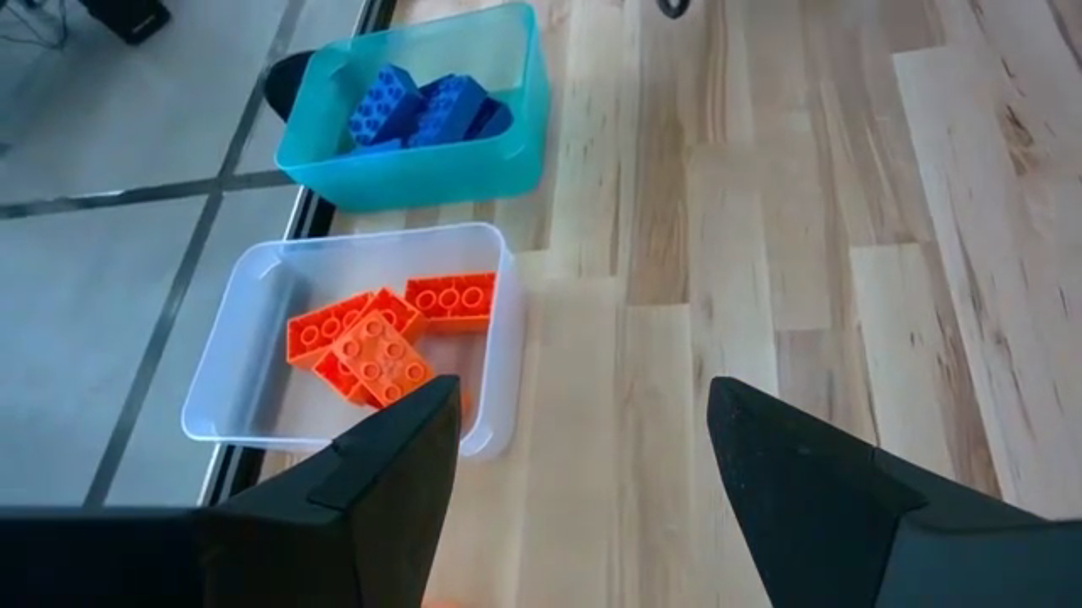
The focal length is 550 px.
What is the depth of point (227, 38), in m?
2.343
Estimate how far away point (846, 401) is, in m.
0.271
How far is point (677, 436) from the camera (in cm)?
28.8
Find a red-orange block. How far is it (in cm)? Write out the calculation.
Pixel: (374, 348)
Edges: (355, 376), (406, 341)
Size in pixels = √((406 − 355)² + (376 − 341)²) = 62 px
Actual size ≈ 3.1 cm
Distance = focal length × actual size ÷ size in pixels = 550 × 3.1 ÷ 62 = 27.5 cm
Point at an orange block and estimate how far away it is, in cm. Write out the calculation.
Pixel: (452, 298)
Edges: (450, 276), (450, 331)
Size in pixels = 331 − 276 = 55 px
Actual size ≈ 3.5 cm
Distance = focal length × actual size ÷ size in pixels = 550 × 3.5 ÷ 55 = 35.0 cm
